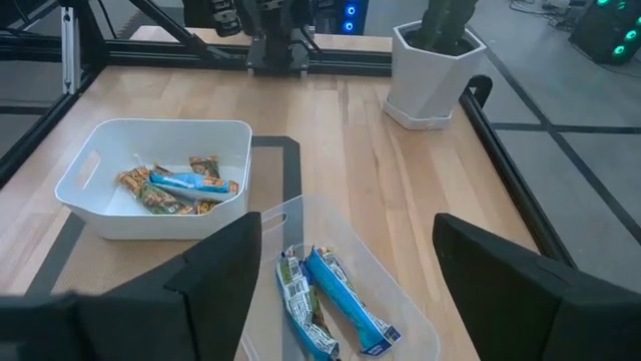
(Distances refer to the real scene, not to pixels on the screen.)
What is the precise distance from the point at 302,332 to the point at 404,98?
0.40 m

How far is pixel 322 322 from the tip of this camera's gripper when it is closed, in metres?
0.25

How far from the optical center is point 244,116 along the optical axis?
1.877ft

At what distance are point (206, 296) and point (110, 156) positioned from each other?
0.45m

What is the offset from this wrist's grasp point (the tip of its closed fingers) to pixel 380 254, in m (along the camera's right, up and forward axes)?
(0.064, -0.072, 0.295)

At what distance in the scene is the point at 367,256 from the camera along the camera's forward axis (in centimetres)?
39.2

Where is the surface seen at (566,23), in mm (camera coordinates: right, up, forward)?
(2417, 1536, 3173)

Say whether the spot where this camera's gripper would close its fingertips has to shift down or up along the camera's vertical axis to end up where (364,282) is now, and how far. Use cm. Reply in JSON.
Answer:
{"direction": "down", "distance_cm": 9.9}

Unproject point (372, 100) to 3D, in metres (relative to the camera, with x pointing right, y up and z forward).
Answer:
(0.101, 0.153, 0.630)

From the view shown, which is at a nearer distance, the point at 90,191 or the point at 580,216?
the point at 90,191

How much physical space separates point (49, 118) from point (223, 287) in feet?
2.09

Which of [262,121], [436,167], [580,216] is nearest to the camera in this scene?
[436,167]

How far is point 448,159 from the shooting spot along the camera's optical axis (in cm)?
52.7

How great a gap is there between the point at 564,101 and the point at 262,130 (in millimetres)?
2490

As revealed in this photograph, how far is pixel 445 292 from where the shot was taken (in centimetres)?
37.5

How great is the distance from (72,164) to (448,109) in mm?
542

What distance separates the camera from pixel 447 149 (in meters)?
0.54

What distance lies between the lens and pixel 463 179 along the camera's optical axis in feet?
1.64

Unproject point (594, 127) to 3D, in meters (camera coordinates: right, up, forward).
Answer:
(1.729, 0.331, 2.037)

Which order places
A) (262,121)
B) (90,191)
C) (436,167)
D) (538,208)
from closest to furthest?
(90,191), (538,208), (436,167), (262,121)

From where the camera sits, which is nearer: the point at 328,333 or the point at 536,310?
the point at 536,310

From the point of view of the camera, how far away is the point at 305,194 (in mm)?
462

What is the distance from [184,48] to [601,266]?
174.7 centimetres

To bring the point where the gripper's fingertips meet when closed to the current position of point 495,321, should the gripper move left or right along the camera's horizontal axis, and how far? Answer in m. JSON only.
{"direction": "right", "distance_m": 0.031}

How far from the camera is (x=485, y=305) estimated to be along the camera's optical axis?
8.0 centimetres

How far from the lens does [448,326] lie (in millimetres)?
349
